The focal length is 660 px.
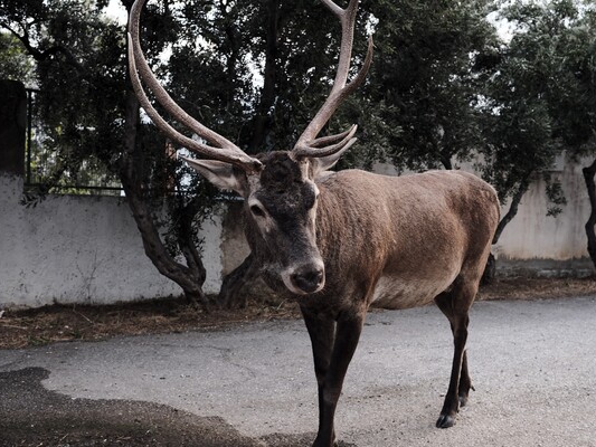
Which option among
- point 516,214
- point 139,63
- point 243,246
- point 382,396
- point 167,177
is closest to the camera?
point 139,63

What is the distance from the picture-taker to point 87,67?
8.09 meters

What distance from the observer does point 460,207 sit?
513 cm

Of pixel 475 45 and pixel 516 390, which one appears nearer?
pixel 516 390

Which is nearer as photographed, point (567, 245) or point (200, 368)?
point (200, 368)

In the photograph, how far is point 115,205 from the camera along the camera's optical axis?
878cm

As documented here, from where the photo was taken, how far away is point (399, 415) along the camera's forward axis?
16.3 feet

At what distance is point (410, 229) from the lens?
14.9ft

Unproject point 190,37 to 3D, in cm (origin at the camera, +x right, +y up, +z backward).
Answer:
(-130, 226, -799)

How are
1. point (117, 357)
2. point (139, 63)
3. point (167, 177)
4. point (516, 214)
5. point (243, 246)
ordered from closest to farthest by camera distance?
point (139, 63) → point (117, 357) → point (167, 177) → point (243, 246) → point (516, 214)

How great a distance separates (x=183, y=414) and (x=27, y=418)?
3.59ft

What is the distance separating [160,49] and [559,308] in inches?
267

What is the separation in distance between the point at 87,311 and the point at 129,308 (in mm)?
532

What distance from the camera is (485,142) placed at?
1052 centimetres

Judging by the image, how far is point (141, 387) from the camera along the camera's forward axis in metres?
5.52

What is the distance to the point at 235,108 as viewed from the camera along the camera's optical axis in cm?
805

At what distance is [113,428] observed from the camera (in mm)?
4445

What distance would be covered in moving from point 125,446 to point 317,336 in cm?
138

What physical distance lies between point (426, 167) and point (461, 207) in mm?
5803

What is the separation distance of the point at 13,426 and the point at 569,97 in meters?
9.20

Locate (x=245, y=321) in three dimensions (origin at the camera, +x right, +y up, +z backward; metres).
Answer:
(-0.67, -1.24, -8.37)

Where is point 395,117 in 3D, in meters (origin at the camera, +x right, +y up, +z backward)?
(1.47, 1.60, -10.00)

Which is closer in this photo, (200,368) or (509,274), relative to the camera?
(200,368)
